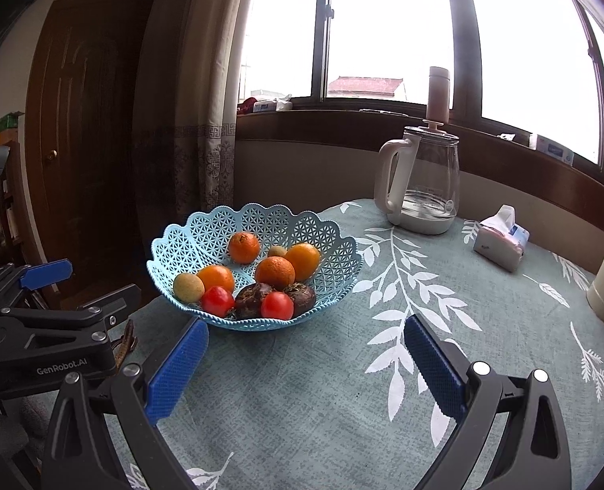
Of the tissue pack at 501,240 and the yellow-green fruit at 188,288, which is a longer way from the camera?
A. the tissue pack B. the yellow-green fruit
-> A
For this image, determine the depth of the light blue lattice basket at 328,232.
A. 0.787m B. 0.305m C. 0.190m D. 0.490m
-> B
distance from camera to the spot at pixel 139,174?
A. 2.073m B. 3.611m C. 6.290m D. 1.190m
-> D
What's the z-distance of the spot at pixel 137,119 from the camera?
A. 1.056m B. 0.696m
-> A
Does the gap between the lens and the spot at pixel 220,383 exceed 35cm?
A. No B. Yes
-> A
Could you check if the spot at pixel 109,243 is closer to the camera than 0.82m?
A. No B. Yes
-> A
